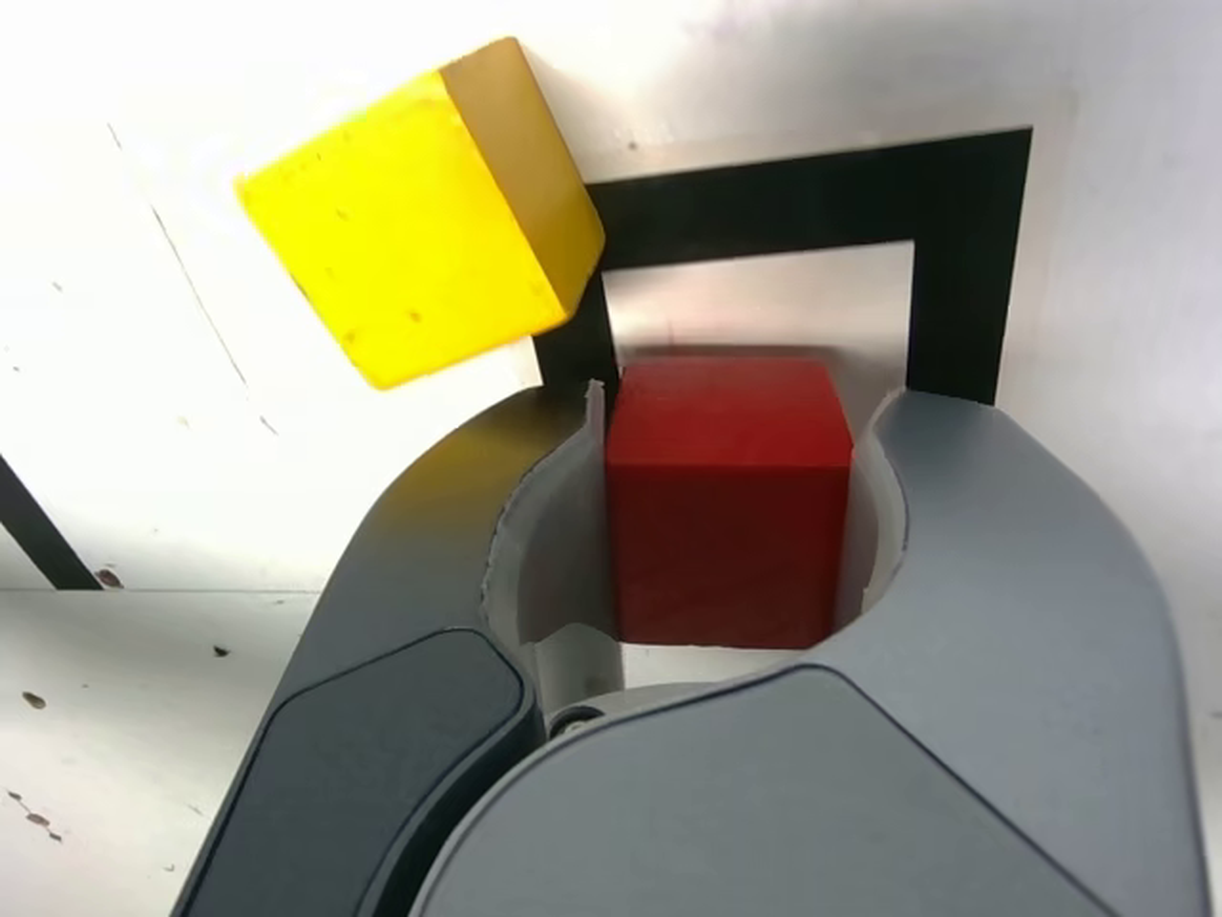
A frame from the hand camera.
Would an on-camera flash light the straight black strip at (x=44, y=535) less strongly than the yellow cube at (x=434, y=228)?
[A] no
[B] yes
[B]
If I tell someone standing where the camera is to look right of the small matte red cube at (x=728, y=447) to find the straight black strip, is that correct advice?
[A] no
[B] yes
[A]
If you swept your eyes up from the bottom edge of the picture, which of the yellow cube at (x=434, y=228) or the straight black strip would you come to first?
[A] the straight black strip
[B] the yellow cube
[A]
Exchanging the yellow cube at (x=434, y=228) with the straight black strip, does the straight black strip travel toward the image's left or right side?
[A] left
[B] right
[B]
If this photo were rotated 90 degrees clockwise, would the yellow cube at (x=434, y=228) be above or below the small matte red cube at (x=728, y=447)?
[A] below
[B] above
[B]
Does the straight black strip fail to be farther from the camera than the small matte red cube at (x=728, y=447)?
[A] no
[B] yes
[A]
